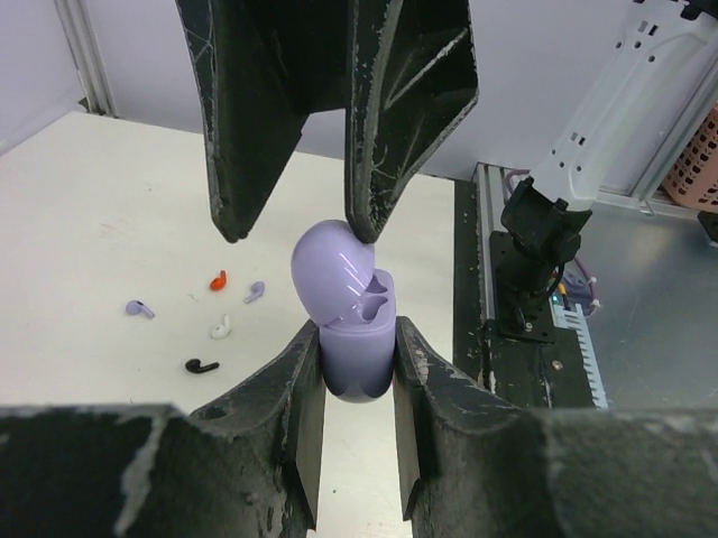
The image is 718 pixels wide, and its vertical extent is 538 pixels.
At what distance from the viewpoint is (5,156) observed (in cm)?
65.7

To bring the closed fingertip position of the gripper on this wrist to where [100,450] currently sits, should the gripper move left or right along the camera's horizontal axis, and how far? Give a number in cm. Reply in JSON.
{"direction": "left", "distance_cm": 1.7}

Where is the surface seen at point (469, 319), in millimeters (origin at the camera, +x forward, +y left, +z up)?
(547, -129, -65)

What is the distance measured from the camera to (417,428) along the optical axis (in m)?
0.079

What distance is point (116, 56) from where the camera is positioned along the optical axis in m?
0.777

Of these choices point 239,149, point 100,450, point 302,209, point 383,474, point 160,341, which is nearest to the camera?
point 100,450

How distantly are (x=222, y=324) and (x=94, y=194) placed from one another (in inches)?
12.38

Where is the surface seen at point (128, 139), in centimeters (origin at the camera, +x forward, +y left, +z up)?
(73.5, 40.2, 21.8)

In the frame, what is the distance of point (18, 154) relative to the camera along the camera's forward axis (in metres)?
0.666

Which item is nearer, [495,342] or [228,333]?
[228,333]

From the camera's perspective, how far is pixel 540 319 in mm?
534

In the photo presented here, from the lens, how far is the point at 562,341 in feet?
1.709

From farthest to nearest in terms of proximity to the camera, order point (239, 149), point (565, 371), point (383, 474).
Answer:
point (565, 371)
point (383, 474)
point (239, 149)

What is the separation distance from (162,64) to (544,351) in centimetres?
78.3

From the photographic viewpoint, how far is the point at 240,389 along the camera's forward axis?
88 millimetres

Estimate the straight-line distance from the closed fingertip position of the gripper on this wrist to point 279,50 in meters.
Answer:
0.105

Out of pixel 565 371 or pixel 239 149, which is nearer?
pixel 239 149

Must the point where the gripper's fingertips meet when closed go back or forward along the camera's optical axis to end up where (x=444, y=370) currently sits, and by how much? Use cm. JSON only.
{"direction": "back", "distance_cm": 5.1}

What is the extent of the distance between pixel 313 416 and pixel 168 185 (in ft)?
2.106

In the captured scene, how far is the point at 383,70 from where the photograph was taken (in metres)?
0.117

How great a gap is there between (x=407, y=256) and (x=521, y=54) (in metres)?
0.376

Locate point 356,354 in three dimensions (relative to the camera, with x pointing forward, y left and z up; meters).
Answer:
(0.109, 0.002, -0.022)

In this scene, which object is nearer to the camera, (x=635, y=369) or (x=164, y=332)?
(x=164, y=332)

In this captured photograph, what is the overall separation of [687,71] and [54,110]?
40.29 inches

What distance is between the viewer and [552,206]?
46.6 centimetres

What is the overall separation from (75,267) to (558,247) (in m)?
0.562

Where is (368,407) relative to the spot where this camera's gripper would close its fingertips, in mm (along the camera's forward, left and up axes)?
(286, -5, -119)
